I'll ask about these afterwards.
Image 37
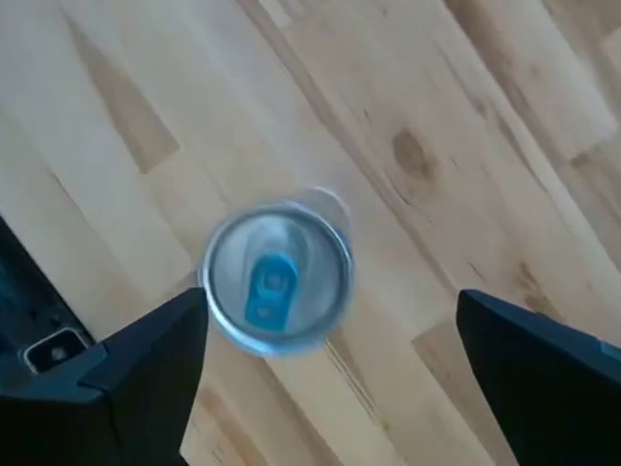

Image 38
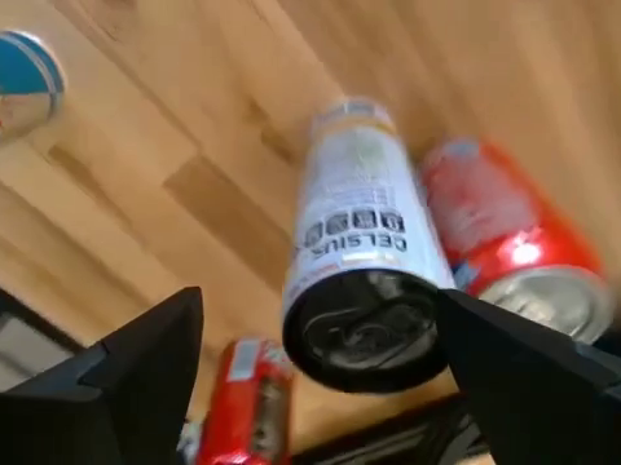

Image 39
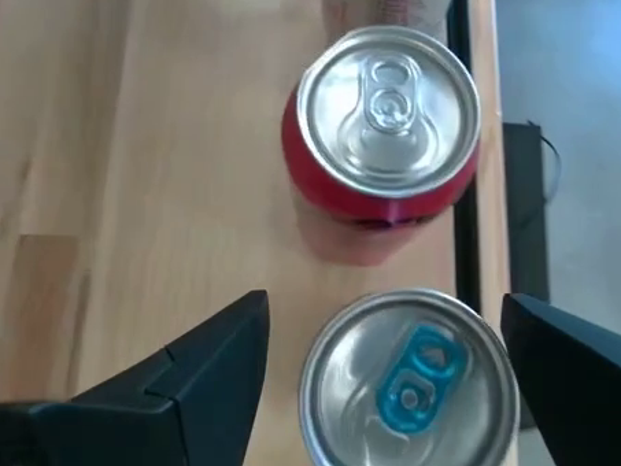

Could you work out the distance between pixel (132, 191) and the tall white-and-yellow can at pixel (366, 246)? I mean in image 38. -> 8.4 inches
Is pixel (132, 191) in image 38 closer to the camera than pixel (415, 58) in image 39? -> no
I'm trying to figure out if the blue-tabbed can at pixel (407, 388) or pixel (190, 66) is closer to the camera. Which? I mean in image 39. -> the blue-tabbed can at pixel (407, 388)
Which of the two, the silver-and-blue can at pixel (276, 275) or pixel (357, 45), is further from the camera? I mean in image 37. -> pixel (357, 45)
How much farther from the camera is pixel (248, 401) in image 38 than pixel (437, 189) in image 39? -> 6.8 inches
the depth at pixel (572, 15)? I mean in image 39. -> 50.7 inches
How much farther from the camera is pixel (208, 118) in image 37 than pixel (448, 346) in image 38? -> 6.6 inches
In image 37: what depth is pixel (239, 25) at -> 10.3 inches
